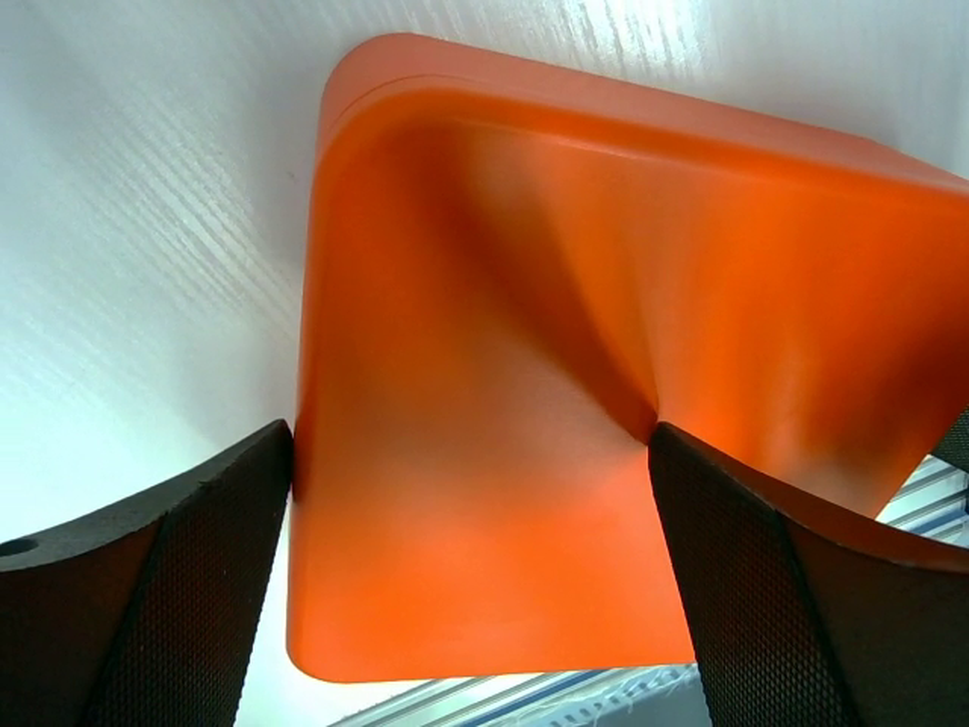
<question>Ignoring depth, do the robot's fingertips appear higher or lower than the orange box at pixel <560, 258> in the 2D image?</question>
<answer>The robot's fingertips are lower in the 2D image.</answer>
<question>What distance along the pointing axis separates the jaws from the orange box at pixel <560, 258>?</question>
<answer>Roughly 0.9 cm ahead of the tips.</answer>
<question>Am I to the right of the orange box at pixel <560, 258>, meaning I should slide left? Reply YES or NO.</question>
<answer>NO</answer>
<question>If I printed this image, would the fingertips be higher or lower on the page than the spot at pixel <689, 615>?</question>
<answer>The fingertips are higher in the image.</answer>
